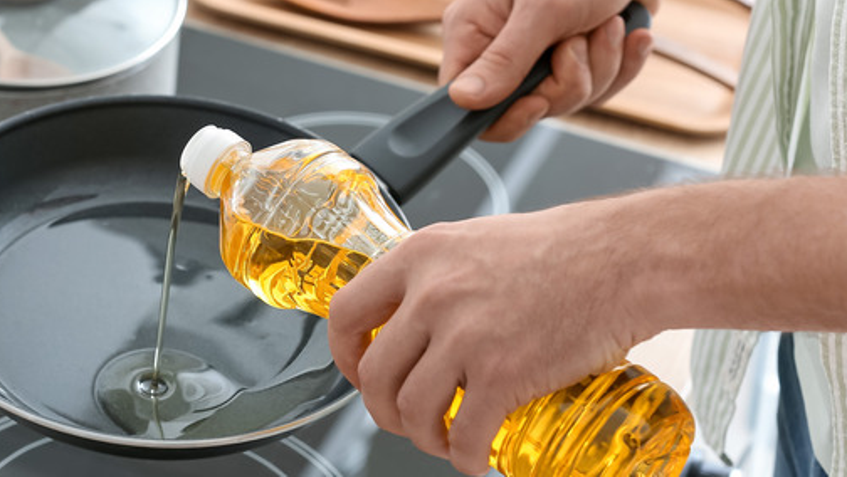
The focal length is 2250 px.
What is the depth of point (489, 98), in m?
1.216
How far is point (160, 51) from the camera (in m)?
1.281
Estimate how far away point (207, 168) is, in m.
1.076
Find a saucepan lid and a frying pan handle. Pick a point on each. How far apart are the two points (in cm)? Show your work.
Saucepan lid: pixel (47, 29), depth ≈ 129.7 cm
Frying pan handle: pixel (447, 126), depth ≈ 120.3 cm
Difference across the image ≈ 23.2 cm
Depth difference = 129.7 − 120.3 = 9.4 cm
Straight-line distance = √(difference across the image² + depth difference²) = √(23.2² + 9.4²) = 25.0 cm
